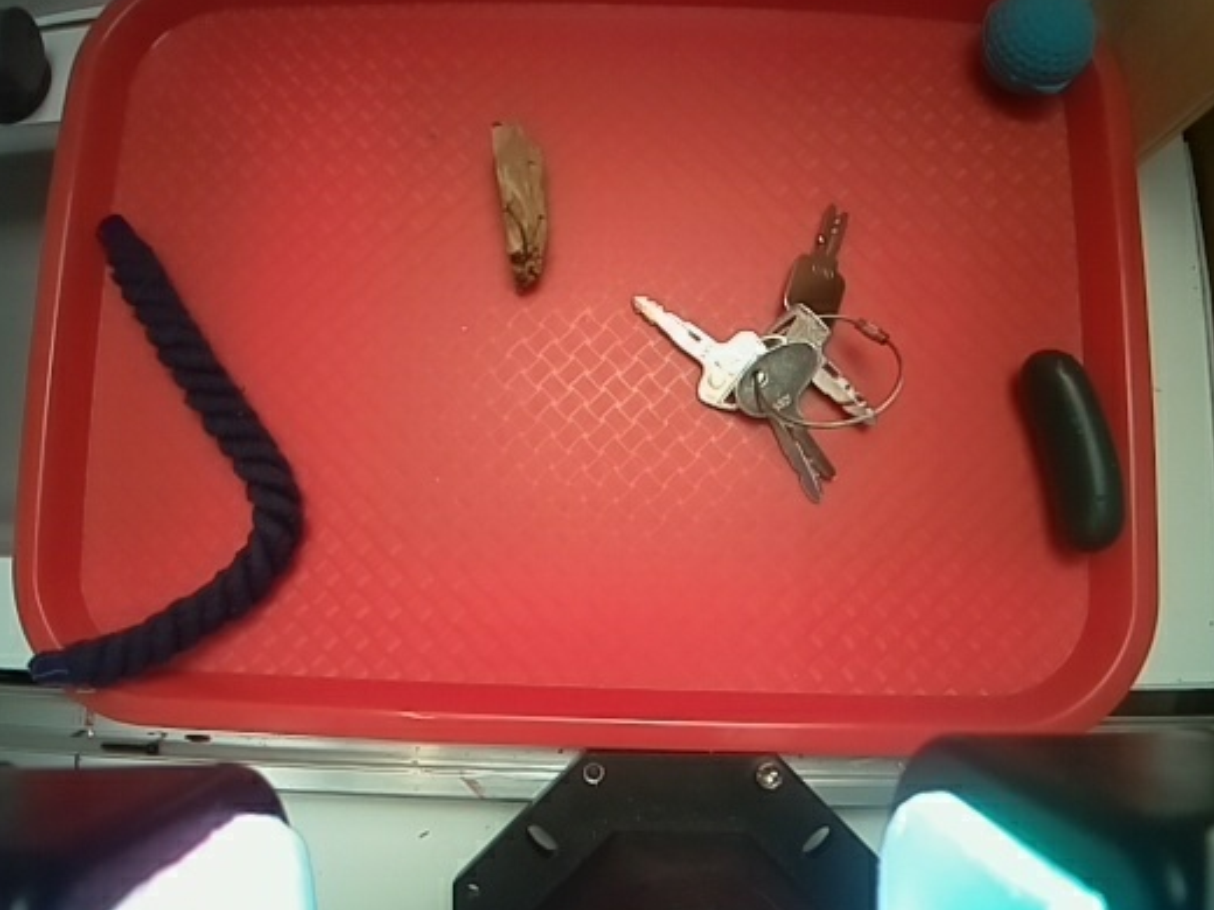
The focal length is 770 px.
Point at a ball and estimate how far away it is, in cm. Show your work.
Location: (1040, 33)
Edges: (981, 38), (1096, 38)
Apparent size = 1096 - 981 = 115 px
Physical size ≈ 4.1 cm
Distance = focal length * physical size / apparent size = 770 * 4.1 / 115 = 27.5 cm
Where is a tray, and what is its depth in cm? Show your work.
Location: (442, 572)
Edges: (33, 359), (1147, 359)
Apparent size = 1147 - 33 = 1114 px
Physical size ≈ 40.8 cm
Distance = focal length * physical size / apparent size = 770 * 40.8 / 1114 = 28.2 cm
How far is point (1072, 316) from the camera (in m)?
0.28
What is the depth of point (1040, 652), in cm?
27.2
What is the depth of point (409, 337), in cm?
28.6
